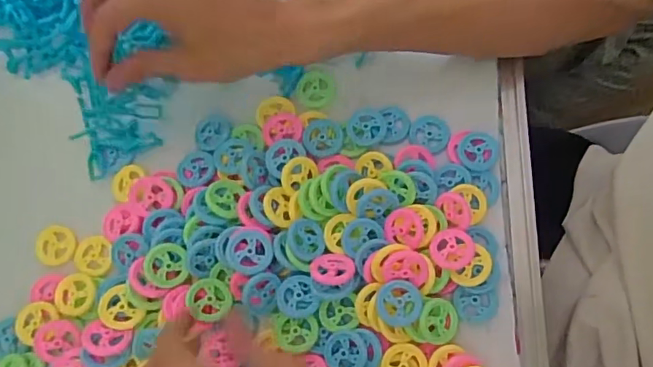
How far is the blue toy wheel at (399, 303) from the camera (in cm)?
33.5
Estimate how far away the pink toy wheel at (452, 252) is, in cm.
34.4
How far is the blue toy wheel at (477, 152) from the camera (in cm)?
37.1
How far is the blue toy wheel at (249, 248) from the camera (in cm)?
34.4
